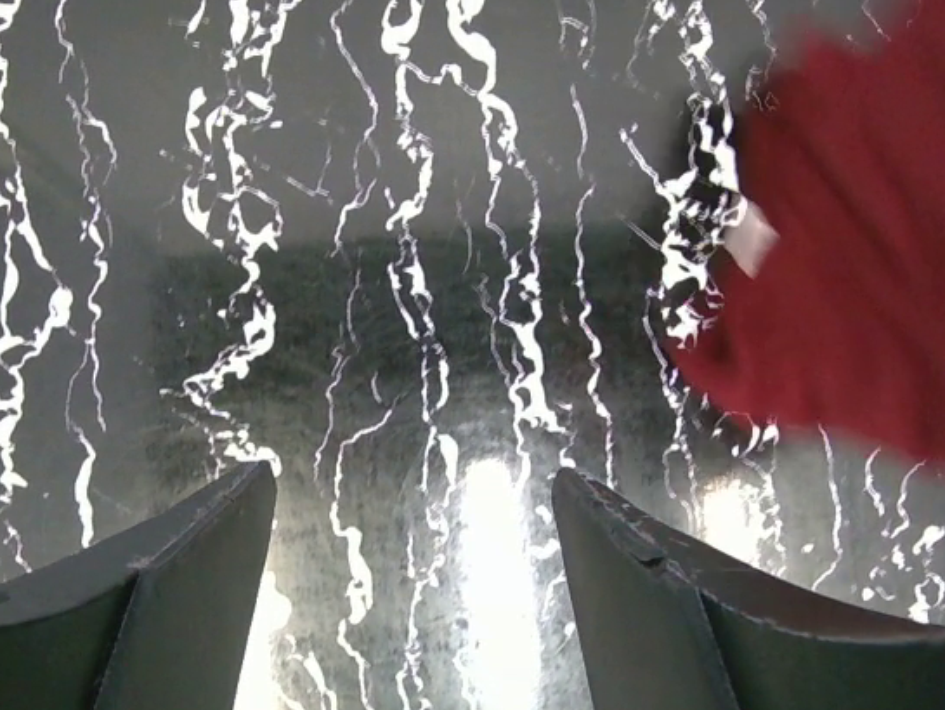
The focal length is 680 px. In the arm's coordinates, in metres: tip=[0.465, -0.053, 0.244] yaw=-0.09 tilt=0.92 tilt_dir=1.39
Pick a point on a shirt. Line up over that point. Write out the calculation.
Shirt: pixel (862, 233)
Going straight down, the gripper lands at: (367, 450)
Error right in the picture ≈ 0.286 m
Error up in the picture ≈ 0.130 m
Picture right, in the arm's axes = (cos(yaw), sin(yaw)) = (cos(-0.09), sin(-0.09)) = (0.996, -0.090)
Picture up, in the arm's axes = (-sin(yaw), cos(yaw)) = (0.090, 0.996)
Move = error right * picture right + error up * picture up = 0.286 * (0.996, -0.090) + 0.130 * (0.090, 0.996) = (0.297, 0.104) m
New position = tip + move = (0.465, -0.053) + (0.297, 0.104) = (0.762, 0.051) m
Distance to move = sqrt(0.297^2 + 0.104^2) = 0.315 m
Already lined up (within 0.02 m)? 0.315 >= 0.02, so no
